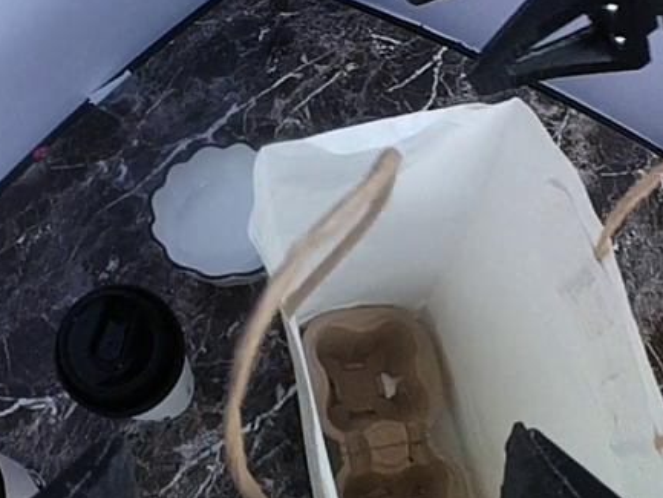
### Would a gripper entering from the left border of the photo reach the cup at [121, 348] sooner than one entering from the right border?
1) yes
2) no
1

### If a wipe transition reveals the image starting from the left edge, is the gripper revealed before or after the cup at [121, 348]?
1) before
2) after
2

